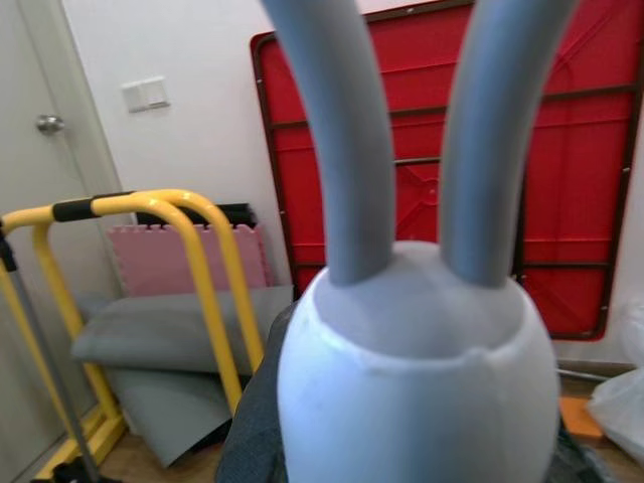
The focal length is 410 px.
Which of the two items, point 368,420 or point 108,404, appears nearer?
point 368,420

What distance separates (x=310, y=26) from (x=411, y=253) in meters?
0.04

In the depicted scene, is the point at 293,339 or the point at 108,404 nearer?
the point at 293,339

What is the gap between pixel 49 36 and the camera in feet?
3.94

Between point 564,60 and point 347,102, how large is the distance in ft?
3.35

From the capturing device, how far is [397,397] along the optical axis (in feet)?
0.17

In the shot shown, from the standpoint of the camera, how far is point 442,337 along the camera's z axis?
54 millimetres

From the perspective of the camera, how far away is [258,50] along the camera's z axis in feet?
3.30

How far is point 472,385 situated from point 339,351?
0.058 ft

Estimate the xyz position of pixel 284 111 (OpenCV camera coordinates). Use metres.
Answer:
(-0.106, -0.330, 1.069)

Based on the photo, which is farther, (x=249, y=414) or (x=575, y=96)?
(x=575, y=96)

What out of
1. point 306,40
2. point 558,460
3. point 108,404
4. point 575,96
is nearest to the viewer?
point 306,40

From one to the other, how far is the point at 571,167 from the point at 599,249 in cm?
22.2

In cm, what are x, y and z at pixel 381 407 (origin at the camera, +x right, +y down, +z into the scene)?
(0.7, 2.2, 5.2)

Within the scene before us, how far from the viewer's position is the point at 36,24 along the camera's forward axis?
1190 mm

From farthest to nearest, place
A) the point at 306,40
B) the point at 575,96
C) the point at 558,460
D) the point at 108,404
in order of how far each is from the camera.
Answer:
the point at 108,404
the point at 575,96
the point at 558,460
the point at 306,40

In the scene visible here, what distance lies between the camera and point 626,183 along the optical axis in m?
0.92

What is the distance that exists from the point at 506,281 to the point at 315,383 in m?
0.03

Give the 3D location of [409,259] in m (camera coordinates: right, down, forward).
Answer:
(0.013, 0.003, 0.063)

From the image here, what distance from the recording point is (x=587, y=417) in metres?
1.02

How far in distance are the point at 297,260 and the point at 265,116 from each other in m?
0.43

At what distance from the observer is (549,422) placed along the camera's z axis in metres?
0.06

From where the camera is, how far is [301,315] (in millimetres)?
64
